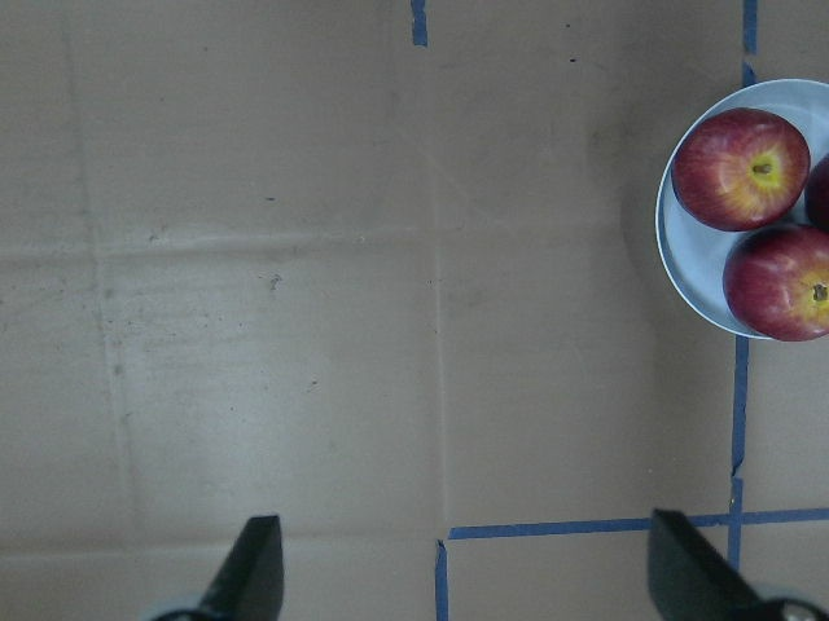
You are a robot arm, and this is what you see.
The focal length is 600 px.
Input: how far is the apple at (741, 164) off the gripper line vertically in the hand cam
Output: 126 millimeters up
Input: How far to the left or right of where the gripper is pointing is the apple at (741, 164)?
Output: 185 millimeters right
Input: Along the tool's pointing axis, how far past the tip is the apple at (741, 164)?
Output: Approx. 224 millimeters
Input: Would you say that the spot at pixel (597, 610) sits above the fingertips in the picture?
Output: No
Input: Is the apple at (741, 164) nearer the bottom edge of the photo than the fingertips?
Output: No
